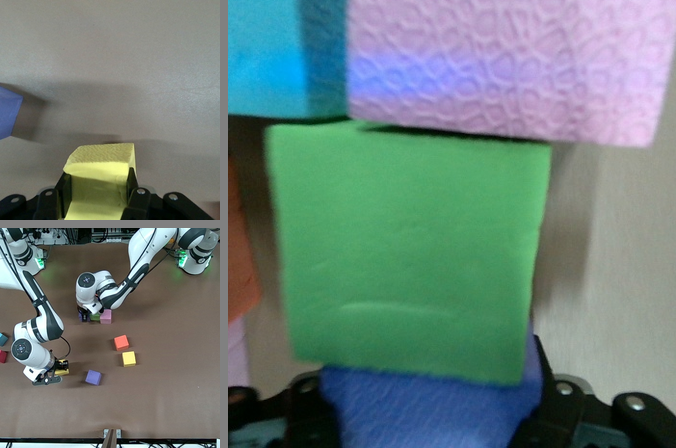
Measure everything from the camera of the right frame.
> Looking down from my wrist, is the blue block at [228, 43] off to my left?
yes
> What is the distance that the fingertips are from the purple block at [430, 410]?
0.075 metres
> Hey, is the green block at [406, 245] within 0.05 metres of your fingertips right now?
no
